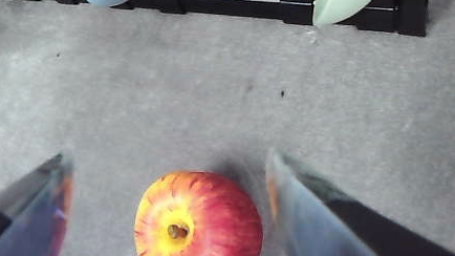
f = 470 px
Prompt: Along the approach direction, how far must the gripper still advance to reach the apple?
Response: Moving straight along its axis, the tool tip reaches the level of the apple after 9.1 centimetres.

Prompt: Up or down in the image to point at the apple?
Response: Seen from the hand camera, aiming at the apple calls for a shift down.

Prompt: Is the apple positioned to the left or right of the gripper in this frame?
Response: To center on the apple, the arm must translate right.

